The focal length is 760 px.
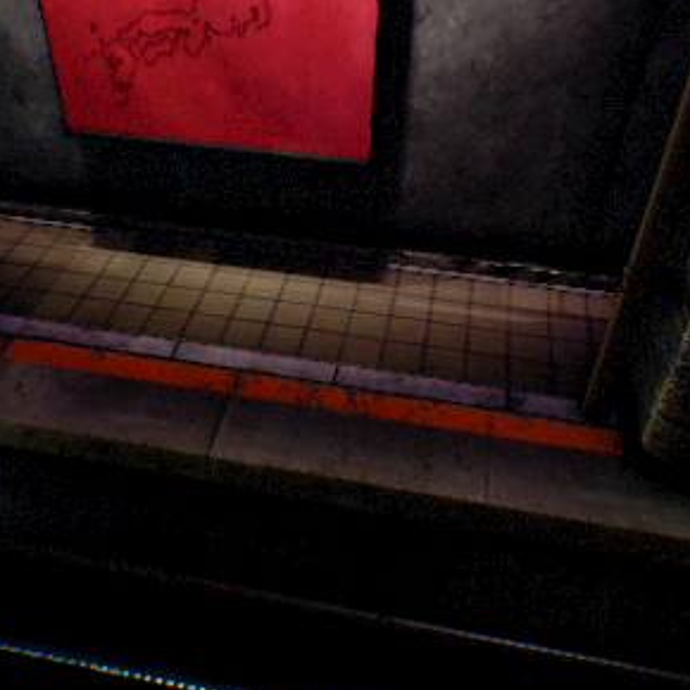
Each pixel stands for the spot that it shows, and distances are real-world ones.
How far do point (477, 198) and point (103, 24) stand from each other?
349 centimetres

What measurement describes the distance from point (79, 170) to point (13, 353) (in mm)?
2176

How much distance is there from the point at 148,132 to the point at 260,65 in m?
1.20

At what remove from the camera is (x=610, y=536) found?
5.37 m

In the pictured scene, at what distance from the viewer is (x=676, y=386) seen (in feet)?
16.8

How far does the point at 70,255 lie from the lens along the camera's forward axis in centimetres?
733

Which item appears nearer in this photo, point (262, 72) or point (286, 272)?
point (262, 72)

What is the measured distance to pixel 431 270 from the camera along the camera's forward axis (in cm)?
735

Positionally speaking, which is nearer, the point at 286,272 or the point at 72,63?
the point at 72,63

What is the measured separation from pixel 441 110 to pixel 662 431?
3.11m

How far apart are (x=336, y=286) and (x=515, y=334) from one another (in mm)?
1674

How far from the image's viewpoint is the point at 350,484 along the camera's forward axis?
5508 mm

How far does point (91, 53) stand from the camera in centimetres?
590

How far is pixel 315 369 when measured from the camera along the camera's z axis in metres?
6.26

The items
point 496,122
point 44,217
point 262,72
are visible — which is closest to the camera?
point 262,72

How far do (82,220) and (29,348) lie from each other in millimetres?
1895

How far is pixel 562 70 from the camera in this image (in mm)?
6029

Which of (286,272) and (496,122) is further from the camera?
(286,272)

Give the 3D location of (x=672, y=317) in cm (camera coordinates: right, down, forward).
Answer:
(219, -19, 521)

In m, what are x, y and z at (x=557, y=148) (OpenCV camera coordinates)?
(1.81, -1.69, 6.49)

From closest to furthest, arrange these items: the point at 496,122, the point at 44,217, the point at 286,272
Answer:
1. the point at 496,122
2. the point at 286,272
3. the point at 44,217

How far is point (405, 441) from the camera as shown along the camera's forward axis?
18.9 ft

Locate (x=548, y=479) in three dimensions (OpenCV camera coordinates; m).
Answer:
(1.44, 0.94, 5.53)
